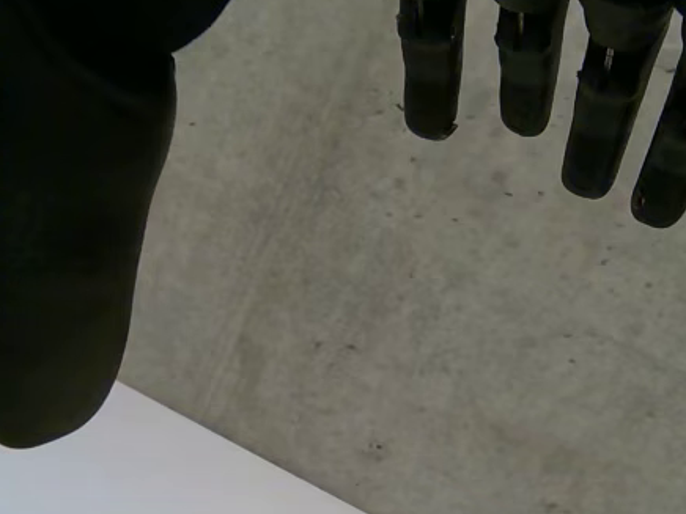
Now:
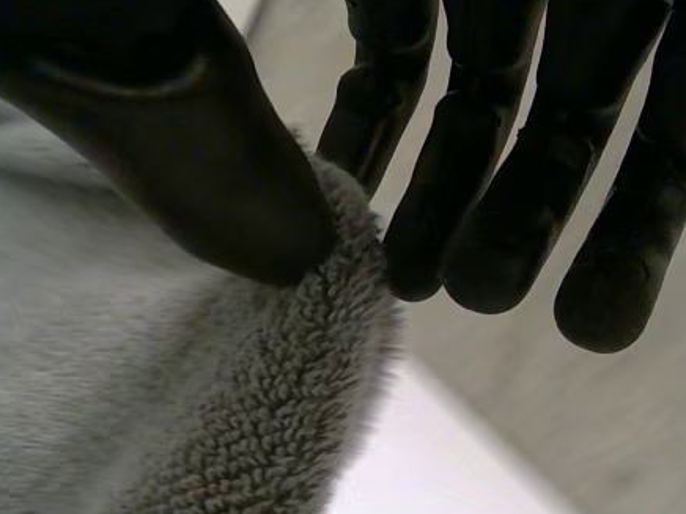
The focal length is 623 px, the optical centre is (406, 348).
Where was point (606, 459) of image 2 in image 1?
[357, 438]
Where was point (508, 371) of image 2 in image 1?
[249, 380]
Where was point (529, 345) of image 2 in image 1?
[262, 350]
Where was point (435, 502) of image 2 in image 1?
out of view
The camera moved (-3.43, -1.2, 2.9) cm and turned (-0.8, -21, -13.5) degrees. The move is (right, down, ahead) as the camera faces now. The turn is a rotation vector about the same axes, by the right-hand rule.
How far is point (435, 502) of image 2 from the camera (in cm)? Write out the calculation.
Match in image 1: out of view, so can't triangulate
Depth by eye ~ 55.7 cm
